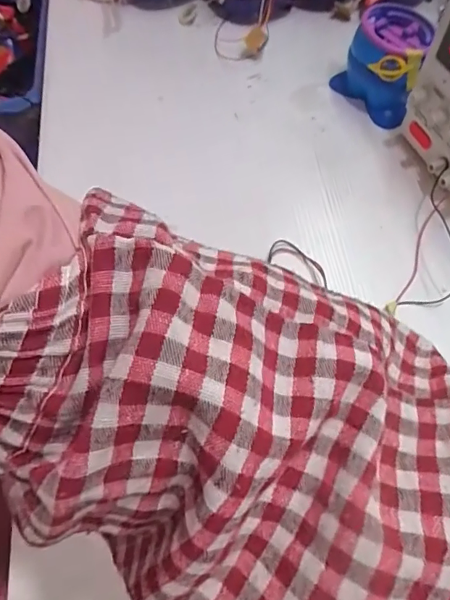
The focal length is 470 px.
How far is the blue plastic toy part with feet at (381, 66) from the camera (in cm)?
49.7
